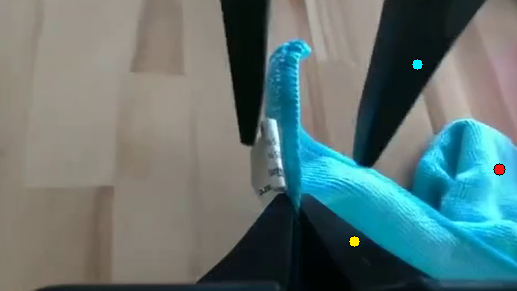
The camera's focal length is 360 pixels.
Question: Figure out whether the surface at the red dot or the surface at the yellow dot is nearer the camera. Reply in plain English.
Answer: Looks like the surface at the yellow dot.

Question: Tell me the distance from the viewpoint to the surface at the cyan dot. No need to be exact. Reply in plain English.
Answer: It's about 105mm away.

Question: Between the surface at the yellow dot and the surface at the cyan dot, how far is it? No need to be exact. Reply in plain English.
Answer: About 60mm, straight-line.

